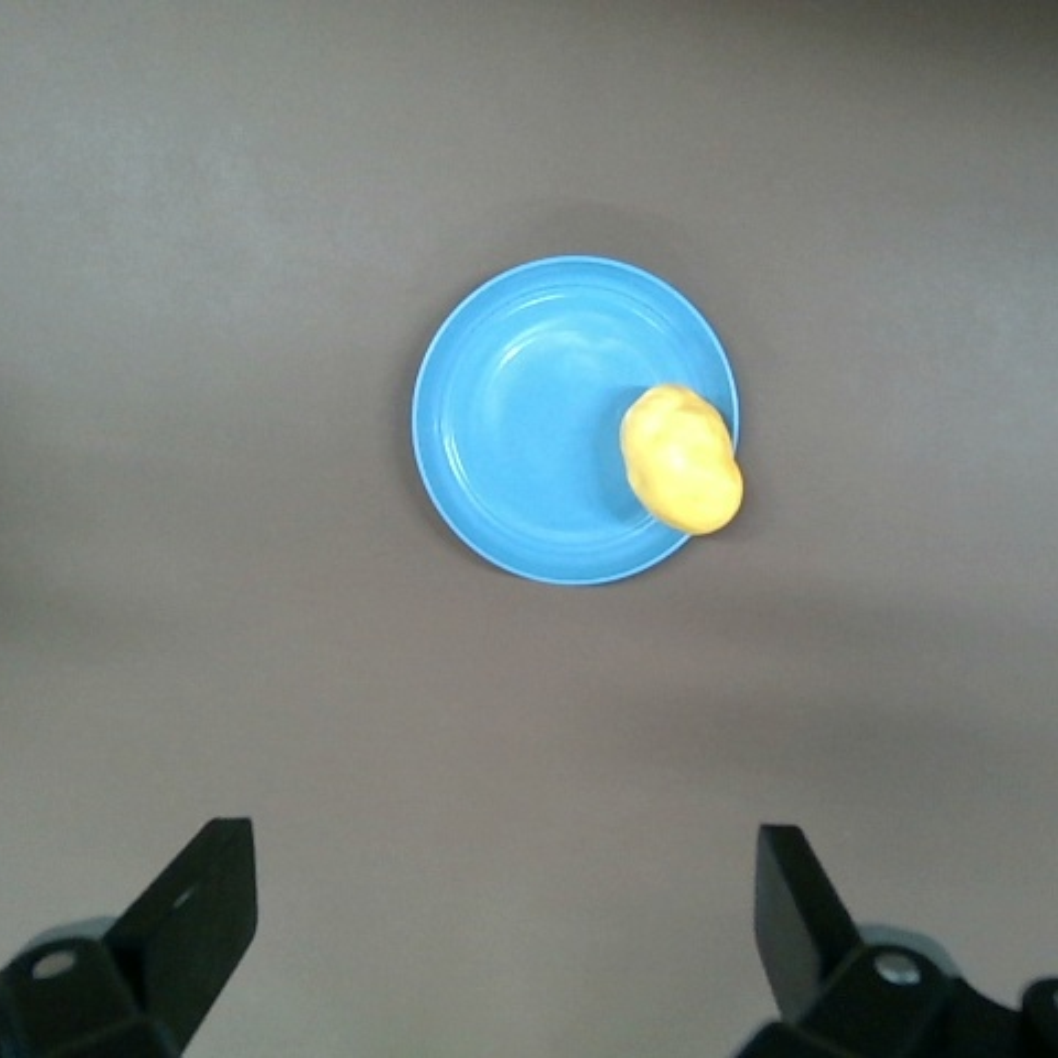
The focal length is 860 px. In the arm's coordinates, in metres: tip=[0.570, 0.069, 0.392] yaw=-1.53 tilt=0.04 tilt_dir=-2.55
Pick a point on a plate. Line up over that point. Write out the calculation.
Plate: pixel (534, 433)
Spot straight below the gripper: (533, 534)
Gap right in the picture ≈ 0.002 m
Gap up in the picture ≈ 0.064 m
Picture right, in the arm's axes = (cos(yaw), sin(yaw)) = (cos(-1.53), sin(-1.53)) = (0.041, -0.999)
Picture up, in the arm's axes = (-sin(yaw), cos(yaw)) = (0.999, 0.041)
Move = gap right × picture right + gap up × picture up = 0.002 × (0.041, -0.999) + 0.064 × (0.999, 0.041) = (0.064, 0.001) m
New position = tip + move = (0.570, 0.069) + (0.064, 0.001) = (0.634, 0.070) m
Length of the move = √(0.064² + 0.001²) = 0.064 m
Lined up to begin with (within 0.02 m)? 0.064 ≥ 0.02, so no
